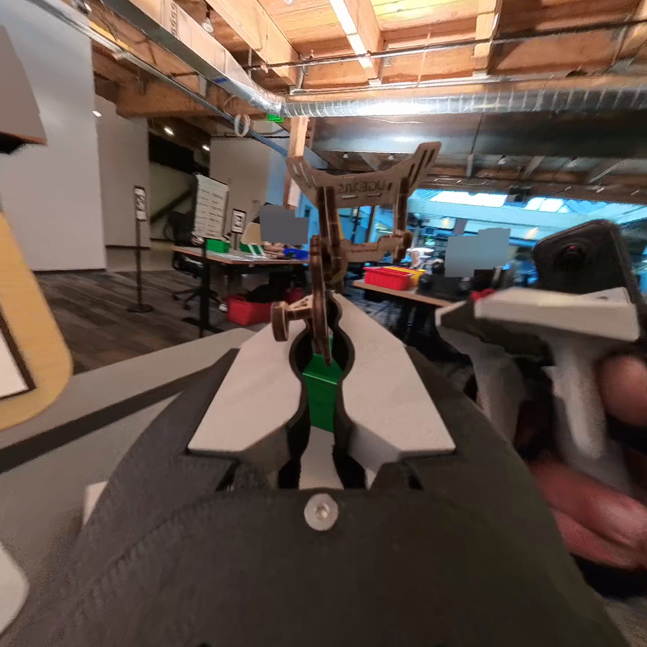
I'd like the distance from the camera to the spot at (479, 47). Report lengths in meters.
2.724 m

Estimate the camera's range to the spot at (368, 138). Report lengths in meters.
4.054 m

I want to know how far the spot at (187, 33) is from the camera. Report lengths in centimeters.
272.0 cm

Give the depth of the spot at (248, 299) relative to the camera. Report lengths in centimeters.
292.1 cm

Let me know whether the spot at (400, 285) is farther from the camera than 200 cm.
no

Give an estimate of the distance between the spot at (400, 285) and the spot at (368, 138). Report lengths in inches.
135.5 in

